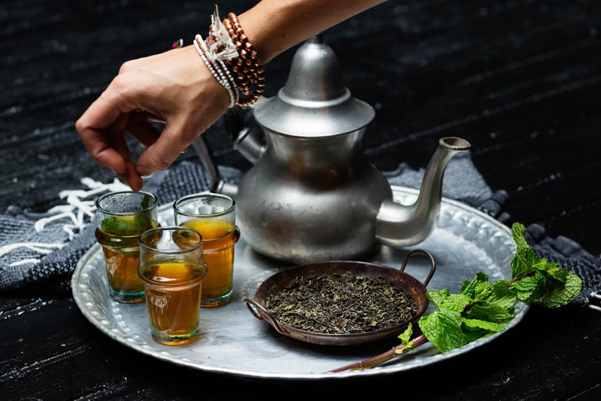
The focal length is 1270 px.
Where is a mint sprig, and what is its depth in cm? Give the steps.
Pixel: (485, 304)
Edges: (332, 370), (567, 269)
Apparent size = √((567 - 332)² + (370 - 269)²) = 256 px
Actual size ≈ 20.4 cm
Depth = focal length · actual size / apparent size = 1270 · 20.4 / 256 = 101.2 cm
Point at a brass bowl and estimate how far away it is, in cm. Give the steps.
Pixel: (342, 268)
Edges: (246, 306), (424, 288)
Apparent size = √((424 - 246)² + (306 - 288)²) = 179 px
Actual size ≈ 14.9 cm
Depth = focal length · actual size / apparent size = 1270 · 14.9 / 179 = 105.7 cm
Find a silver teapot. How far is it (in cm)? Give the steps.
Pixel: (323, 172)
Edges: (253, 106), (404, 246)
Apparent size = √((404 - 253)² + (246 - 106)²) = 206 px
Actual size ≈ 17.9 cm
Depth = focal length · actual size / apparent size = 1270 · 17.9 / 206 = 110.4 cm
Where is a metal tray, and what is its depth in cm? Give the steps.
Pixel: (287, 354)
Edges: (103, 332), (510, 273)
Apparent size = √((510 - 103)² + (332 - 273)²) = 411 px
Actual size ≈ 34.1 cm
Depth = focal length · actual size / apparent size = 1270 · 34.1 / 411 = 105.4 cm
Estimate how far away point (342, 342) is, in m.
0.977
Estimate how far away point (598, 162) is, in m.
1.389
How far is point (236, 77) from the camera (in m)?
1.015
